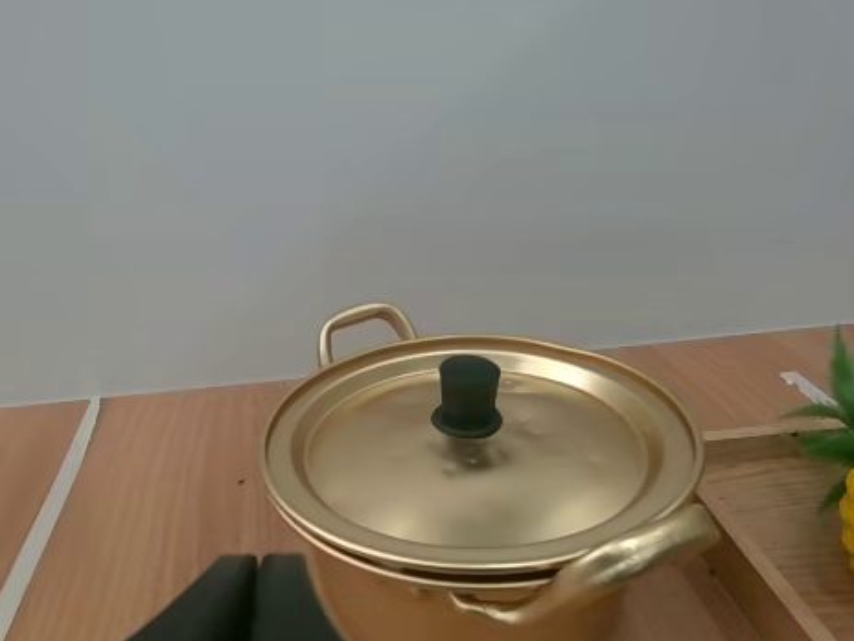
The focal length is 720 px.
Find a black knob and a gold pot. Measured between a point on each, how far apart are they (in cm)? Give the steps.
Black knob: pixel (468, 380), depth ≈ 27.0 cm
Gold pot: pixel (477, 490), depth ≈ 25.2 cm
Gap in the image plane ≈ 4.0 cm
Depth gap = 27.0 - 25.2 = 1.8 cm
Straight-line distance = √(gap in the image plane² + depth gap²) = √(4.0² + 1.8²) = 4.4 cm
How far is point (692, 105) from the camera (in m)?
0.422
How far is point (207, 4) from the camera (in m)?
0.380
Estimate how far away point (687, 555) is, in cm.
20.3
